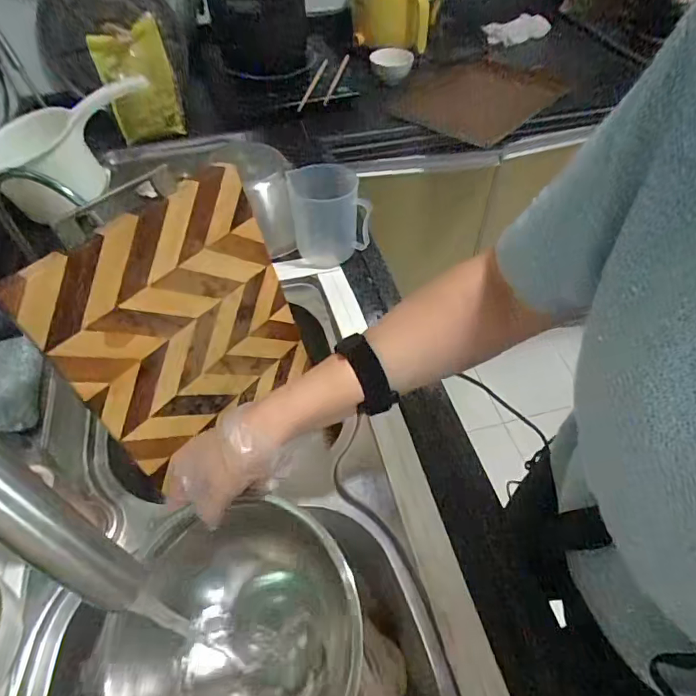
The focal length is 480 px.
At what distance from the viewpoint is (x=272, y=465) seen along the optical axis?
1.254 feet

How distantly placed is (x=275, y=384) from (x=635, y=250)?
49.6 centimetres

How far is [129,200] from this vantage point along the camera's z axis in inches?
17.88

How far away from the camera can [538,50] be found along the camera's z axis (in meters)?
1.083

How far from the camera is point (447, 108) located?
41.16 inches

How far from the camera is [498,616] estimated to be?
49.7 cm

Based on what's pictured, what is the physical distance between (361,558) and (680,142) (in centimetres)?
49.9

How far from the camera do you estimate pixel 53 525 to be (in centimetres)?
18.4

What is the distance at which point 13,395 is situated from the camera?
0.527m

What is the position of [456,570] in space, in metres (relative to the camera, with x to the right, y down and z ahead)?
(0.096, 0.198, 0.424)

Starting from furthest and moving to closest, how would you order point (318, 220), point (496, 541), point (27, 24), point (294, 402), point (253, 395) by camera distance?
point (27, 24) > point (318, 220) > point (253, 395) > point (496, 541) > point (294, 402)

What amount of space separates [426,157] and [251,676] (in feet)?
2.958

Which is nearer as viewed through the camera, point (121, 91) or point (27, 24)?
point (121, 91)

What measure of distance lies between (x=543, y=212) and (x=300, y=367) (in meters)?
0.429

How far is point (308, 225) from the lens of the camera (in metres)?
0.716

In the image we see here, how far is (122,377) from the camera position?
481 mm

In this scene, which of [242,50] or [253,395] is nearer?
[253,395]

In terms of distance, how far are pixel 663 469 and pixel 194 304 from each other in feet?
1.446

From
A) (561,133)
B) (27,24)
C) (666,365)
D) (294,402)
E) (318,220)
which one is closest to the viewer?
(666,365)

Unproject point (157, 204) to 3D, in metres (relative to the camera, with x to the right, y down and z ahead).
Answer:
(-0.185, -0.140, 0.465)

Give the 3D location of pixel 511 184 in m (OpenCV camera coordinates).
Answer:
(0.368, -0.368, 1.074)

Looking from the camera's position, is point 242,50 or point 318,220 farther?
point 242,50

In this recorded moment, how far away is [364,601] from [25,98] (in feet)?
3.251
